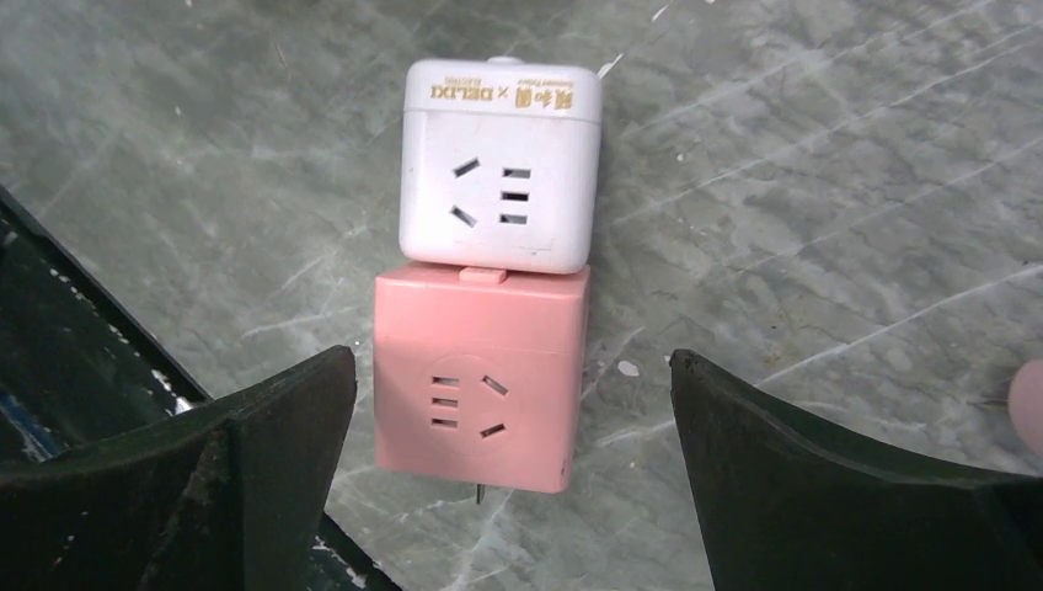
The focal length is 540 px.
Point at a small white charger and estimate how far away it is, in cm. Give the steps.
Location: (501, 126)
Opposite edges: (491, 266), (507, 58)
Apparent size = √((507 − 491)² + (266 − 58)²) = 209 px
Actual size ≈ 5.7 cm
Depth = focal length × actual size ÷ apparent size = 540 × 5.7 ÷ 209 = 14.7 cm
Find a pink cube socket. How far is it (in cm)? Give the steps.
Location: (480, 329)
Opposite edges: (474, 481), (483, 268)
Apparent size = √((483 − 474)² + (481 − 268)²) = 213 px
Actual size ≈ 6.1 cm
Depth = focal length × actual size ÷ apparent size = 540 × 6.1 ÷ 213 = 15.5 cm
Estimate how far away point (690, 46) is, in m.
0.198
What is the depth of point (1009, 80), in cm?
18.6
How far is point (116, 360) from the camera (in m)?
0.232
